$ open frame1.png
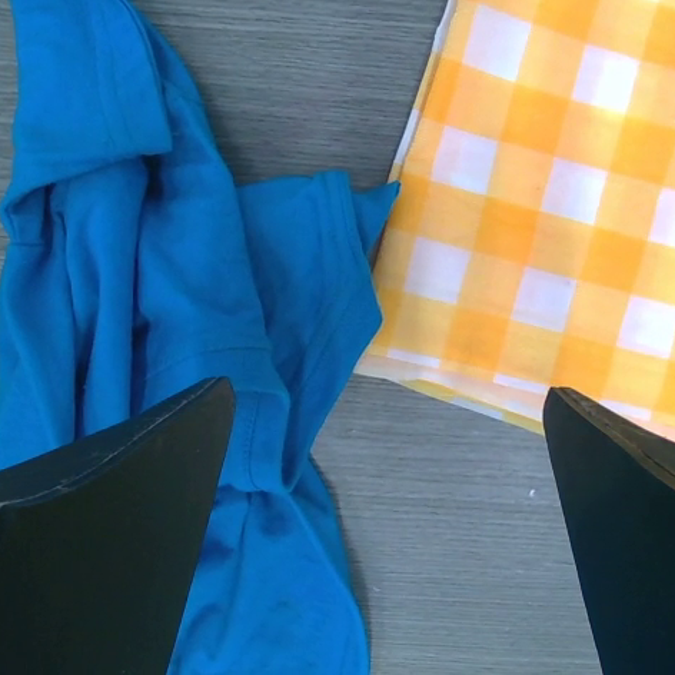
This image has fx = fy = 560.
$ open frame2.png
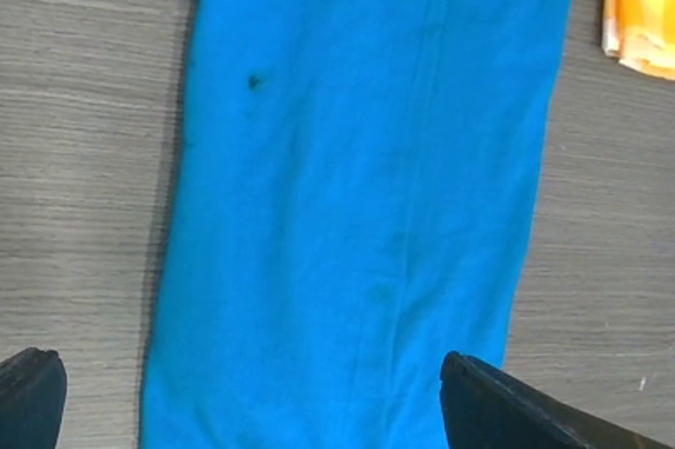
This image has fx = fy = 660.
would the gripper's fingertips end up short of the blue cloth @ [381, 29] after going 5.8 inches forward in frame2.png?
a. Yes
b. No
a.
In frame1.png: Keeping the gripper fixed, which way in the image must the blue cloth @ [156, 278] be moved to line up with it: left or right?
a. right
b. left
a.
